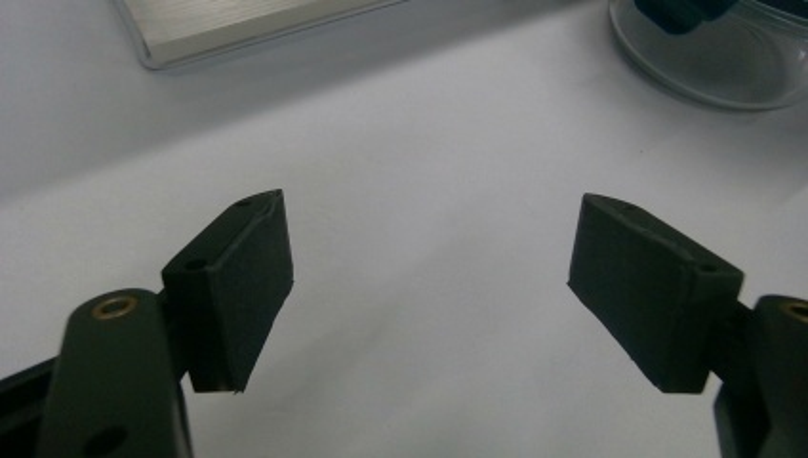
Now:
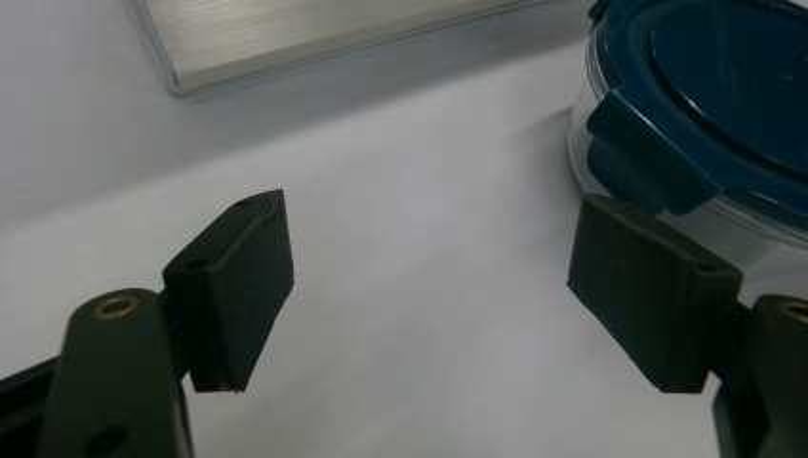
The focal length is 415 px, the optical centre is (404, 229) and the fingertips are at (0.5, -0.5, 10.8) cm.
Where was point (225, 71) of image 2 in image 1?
[201, 42]
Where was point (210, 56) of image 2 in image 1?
[184, 25]
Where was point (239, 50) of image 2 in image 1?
[215, 19]
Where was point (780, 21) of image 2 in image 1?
out of view
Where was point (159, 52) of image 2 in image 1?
[127, 22]
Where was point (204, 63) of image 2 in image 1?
[178, 33]
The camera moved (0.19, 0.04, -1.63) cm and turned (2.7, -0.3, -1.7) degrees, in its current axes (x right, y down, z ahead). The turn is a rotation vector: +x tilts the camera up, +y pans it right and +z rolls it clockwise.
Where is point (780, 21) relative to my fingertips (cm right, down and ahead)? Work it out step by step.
Same point in image 1: out of view, so can't triangulate
Depth by eye ≈ 18.7 cm
Right of the camera ≈ 17.1 cm
Down from the camera ≈ -9.4 cm
From the fingertips = (right, down, depth) - fingertips = (17.1, -9.4, 18.7) - (0.5, -0.5, 10.8) = (16.6, -8.9, 7.9) cm
Between the fingers? no
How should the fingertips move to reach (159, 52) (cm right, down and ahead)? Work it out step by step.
Same point in image 1: (127, 22)
Lens distortion: small
With the camera's turn undone = (127, 22) rotated by (-2.7, 0.3, 1.7) degrees = (142, 39)
Shift in x = 142 - 159 = -17 px
Pixels from centre = 142 - 404 = -262 px
Depth = (focal length × move right - pixels from centre × move ahead) / shift = (415 × 0.19 - (-262) × (-1.63)) / (-17) = (78.85 - 427.06) / (-17) = -348.21 / (-17) = 20.5 cm
Right of the camera = (x - centre x) × depth / focal length = (159 - 404) × 20.5 / 415 = -12.1 cm
Down from the camera = (y - centre y) × depth / focal length = (52 - 229) × 20.5 / 415 = -8.7 cm
From the fingertips = (right, down, depth) - fingertips = (-12.1, -8.7, 20.5) - (0.5, -0.5, 10.8) = (-12.6, -8.2, 9.7) cm
Between the fingers? no
